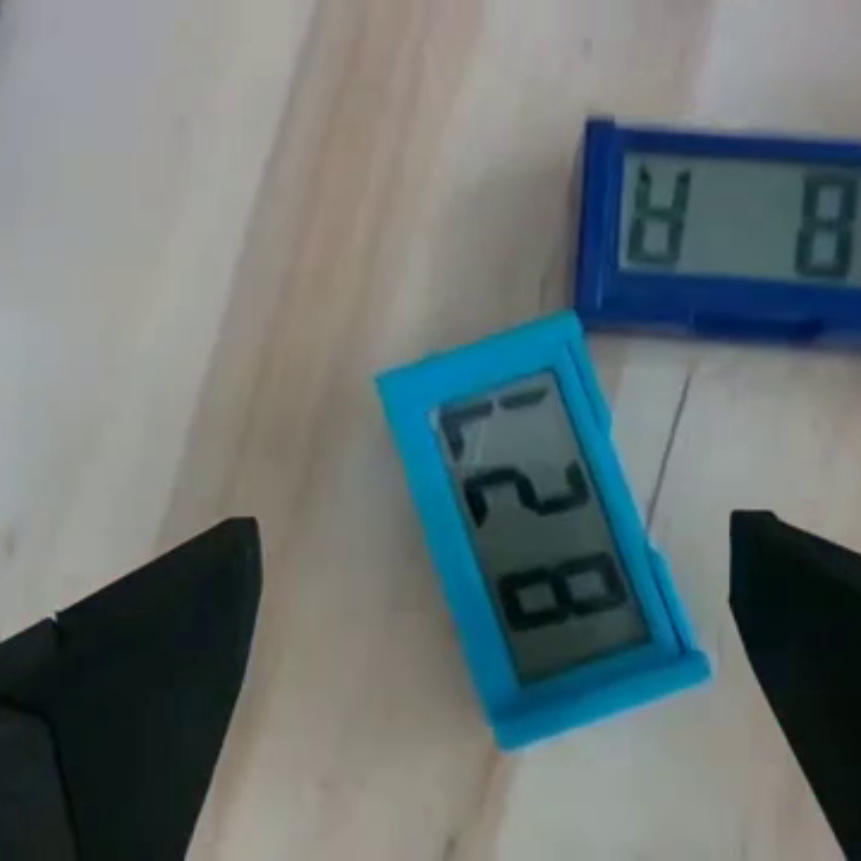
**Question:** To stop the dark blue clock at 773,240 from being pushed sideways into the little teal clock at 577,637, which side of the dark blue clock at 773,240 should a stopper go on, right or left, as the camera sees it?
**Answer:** left

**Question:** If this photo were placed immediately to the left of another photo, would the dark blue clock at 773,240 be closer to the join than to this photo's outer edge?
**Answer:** yes

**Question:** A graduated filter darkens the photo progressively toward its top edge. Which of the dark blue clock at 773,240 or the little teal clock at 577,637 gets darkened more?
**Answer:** the dark blue clock

